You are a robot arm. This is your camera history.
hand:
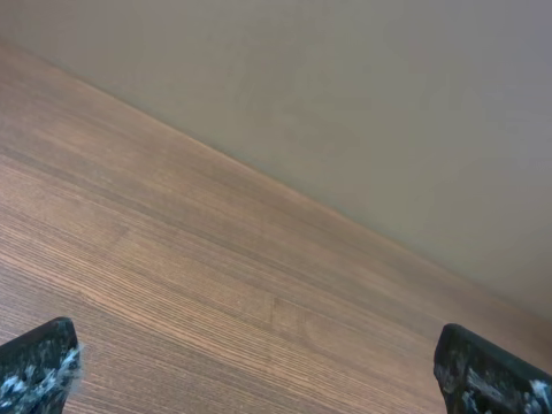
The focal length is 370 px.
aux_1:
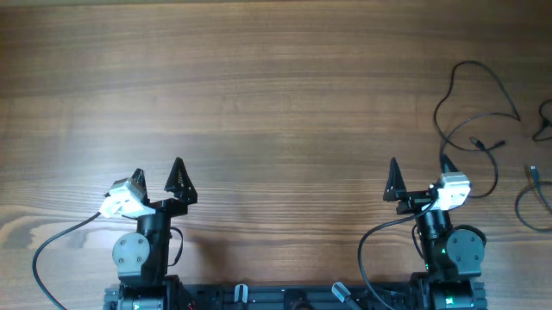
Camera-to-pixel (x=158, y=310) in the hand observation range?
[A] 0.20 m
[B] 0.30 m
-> B
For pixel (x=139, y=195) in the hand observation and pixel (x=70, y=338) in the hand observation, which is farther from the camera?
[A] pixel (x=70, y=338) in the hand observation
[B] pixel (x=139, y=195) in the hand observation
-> B
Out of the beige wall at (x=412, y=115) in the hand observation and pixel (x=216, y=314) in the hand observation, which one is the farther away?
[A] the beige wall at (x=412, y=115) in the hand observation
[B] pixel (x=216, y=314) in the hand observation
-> A
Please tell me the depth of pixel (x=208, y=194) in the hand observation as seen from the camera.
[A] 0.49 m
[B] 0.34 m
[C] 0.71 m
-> A
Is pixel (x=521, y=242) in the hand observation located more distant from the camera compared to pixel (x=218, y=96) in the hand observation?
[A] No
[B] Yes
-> B
